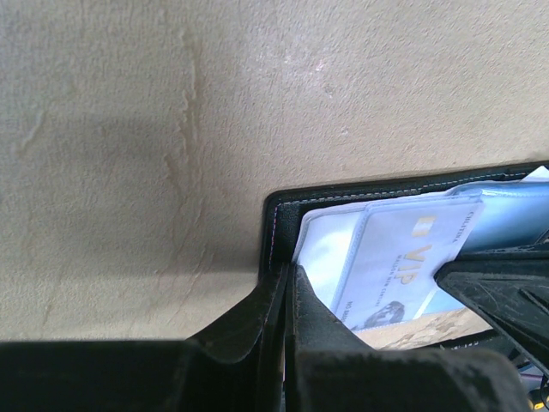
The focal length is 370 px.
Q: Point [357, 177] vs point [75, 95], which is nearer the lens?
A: It's point [75, 95].
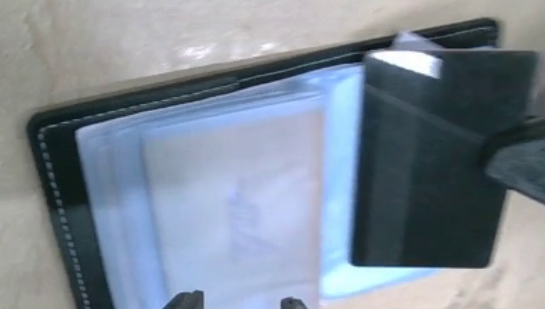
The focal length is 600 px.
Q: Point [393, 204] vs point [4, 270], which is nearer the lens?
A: It's point [4, 270].
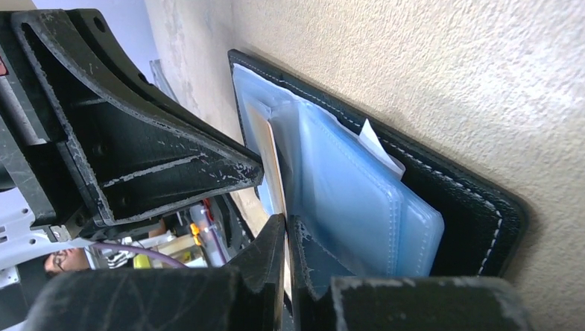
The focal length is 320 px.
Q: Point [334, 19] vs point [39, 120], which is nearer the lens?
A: It's point [334, 19].
